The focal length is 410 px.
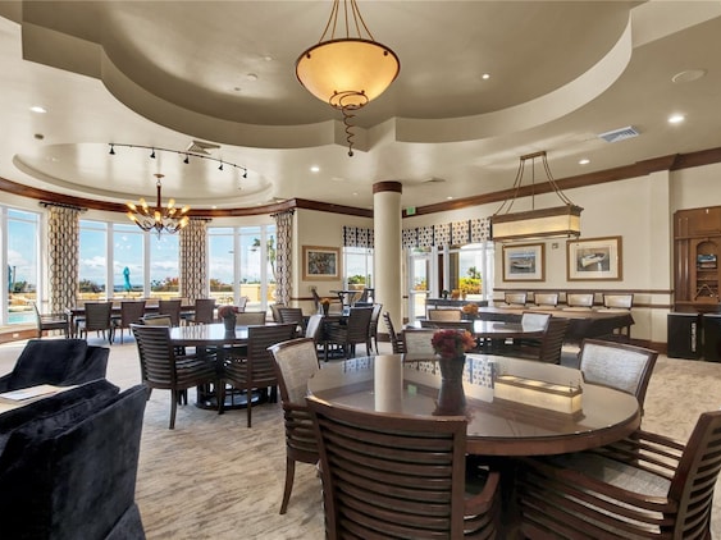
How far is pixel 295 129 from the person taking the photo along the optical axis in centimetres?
594

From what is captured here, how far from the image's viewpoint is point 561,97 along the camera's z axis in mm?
4667

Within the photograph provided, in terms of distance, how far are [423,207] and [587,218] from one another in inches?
166

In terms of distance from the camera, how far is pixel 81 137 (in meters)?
5.48

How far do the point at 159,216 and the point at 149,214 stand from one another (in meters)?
0.58

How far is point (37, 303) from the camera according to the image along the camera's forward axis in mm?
9649

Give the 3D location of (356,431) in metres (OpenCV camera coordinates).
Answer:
(-0.01, 0.48, 1.19)

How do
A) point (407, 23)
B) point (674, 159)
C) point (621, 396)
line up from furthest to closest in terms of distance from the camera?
point (674, 159) > point (407, 23) > point (621, 396)

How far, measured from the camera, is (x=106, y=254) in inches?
439

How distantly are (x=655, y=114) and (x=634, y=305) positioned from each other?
3504mm

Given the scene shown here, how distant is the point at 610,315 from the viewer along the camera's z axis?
5650 mm

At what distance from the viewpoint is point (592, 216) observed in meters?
7.48

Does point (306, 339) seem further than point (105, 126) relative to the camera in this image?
No

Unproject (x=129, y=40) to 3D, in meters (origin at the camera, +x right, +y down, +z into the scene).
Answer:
(-2.14, -2.14, 3.90)

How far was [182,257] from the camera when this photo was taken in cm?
1162

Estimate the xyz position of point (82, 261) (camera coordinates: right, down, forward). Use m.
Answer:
(-7.06, -0.21, 10.74)

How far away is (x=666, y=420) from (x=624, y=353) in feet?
6.71

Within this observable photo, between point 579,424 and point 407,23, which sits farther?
point 407,23

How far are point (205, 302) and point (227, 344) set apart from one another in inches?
251

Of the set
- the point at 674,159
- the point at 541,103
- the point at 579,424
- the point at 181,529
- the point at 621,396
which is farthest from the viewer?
the point at 674,159

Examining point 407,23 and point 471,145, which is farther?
point 471,145

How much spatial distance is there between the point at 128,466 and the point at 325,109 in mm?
4667

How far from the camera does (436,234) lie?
34.3 ft
